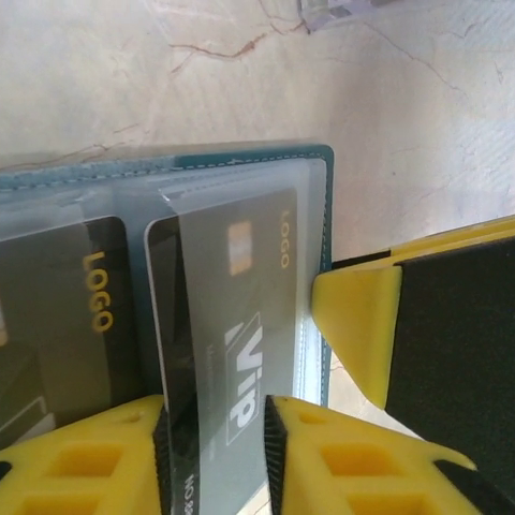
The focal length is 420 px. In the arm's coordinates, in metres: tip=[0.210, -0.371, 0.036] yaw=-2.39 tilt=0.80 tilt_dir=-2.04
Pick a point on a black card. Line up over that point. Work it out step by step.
Black card: at (11, 323)
Spot straight below the gripper: (204, 408)
Error right in the image ≈ -0.038 m
Error up in the image ≈ 0.030 m
Image right, in the arm's axes = (cos(yaw), sin(yaw)) = (cos(-2.39), sin(-2.39)) = (-0.731, -0.683)
Image up, in the arm's axes = (-sin(yaw), cos(yaw)) = (0.683, -0.731)
Move = error right × image right + error up × image up = -0.038 × (-0.731, -0.683) + 0.030 × (0.683, -0.731) = (0.048, 0.004) m
Goal = tip + move = (0.210, -0.371) + (0.048, 0.004) = (0.258, -0.367) m
Length of the move = √(0.048² + 0.004²) = 0.048 m
Lined up before moving (within 0.02 m)? 0.048 ≥ 0.02, so no
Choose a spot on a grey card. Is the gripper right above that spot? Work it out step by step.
Grey card: at (230, 323)
Spot straight below the gripper: (204, 408)
Error right in the image ≈ 0.009 m
Error up in the image ≈ 0.018 m
Image right, in the arm's axes = (cos(yaw), sin(yaw)) = (cos(-2.39), sin(-2.39)) = (-0.731, -0.683)
Image up, in the arm's axes = (-sin(yaw), cos(yaw)) = (0.683, -0.731)
Move = error right × image right + error up × image up = 0.009 × (-0.731, -0.683) + 0.018 × (0.683, -0.731) = (0.006, -0.019) m
Goal = tip + move = (0.210, -0.371) + (0.006, -0.019) = (0.216, -0.390) m
Length of the move = √(0.006² + (-0.019)²) = 0.01992 m
Lined up (within 0.02 m)? 0.01992 < 0.02, so yes
